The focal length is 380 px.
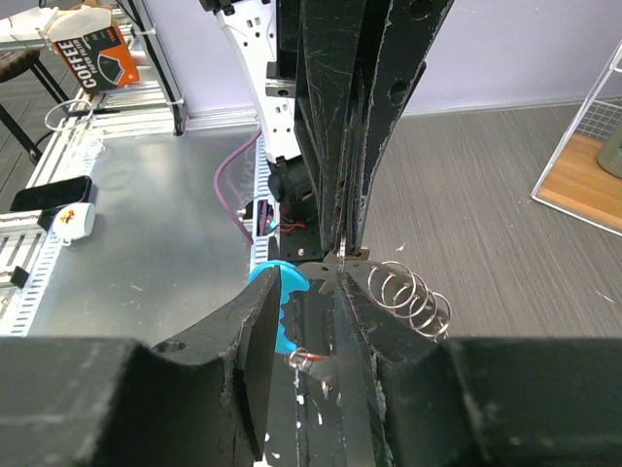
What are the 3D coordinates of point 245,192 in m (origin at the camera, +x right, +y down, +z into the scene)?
(-0.122, -0.075, 0.694)

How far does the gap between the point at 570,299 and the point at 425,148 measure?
35.4cm

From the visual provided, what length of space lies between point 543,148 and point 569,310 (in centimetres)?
32.9

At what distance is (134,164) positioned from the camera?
757 mm

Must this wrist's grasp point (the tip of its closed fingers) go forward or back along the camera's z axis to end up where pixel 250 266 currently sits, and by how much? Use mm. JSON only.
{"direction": "forward", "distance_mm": 453}

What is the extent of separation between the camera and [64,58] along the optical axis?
0.84 metres

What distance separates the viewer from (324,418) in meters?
0.47

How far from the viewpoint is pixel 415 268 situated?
583 mm

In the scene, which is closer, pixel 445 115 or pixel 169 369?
pixel 169 369

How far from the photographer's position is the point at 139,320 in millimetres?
562

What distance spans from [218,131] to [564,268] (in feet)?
2.21

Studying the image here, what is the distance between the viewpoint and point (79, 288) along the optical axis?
1.972ft

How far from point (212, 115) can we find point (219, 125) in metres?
0.03

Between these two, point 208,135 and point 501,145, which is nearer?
point 501,145

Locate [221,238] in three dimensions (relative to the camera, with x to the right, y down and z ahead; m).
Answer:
(-0.153, 0.010, 0.637)

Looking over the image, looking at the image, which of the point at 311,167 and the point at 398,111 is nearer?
the point at 398,111

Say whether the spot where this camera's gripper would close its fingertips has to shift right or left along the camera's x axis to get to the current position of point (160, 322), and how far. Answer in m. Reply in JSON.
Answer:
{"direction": "left", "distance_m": 0.221}

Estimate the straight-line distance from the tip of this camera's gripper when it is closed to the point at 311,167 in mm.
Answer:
79

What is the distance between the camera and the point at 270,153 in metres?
0.52

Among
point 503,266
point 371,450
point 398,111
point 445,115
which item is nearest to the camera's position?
point 371,450

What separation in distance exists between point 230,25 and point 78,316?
0.47m

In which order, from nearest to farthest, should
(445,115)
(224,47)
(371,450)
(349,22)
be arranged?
1. (371,450)
2. (349,22)
3. (224,47)
4. (445,115)

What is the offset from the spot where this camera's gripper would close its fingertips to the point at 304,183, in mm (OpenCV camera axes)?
(-8, -88, 389)

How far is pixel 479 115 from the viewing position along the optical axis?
770 millimetres

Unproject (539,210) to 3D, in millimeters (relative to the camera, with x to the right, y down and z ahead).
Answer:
(377, -37, 626)

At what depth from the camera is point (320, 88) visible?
0.489 ft

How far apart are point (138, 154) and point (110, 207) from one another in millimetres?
141
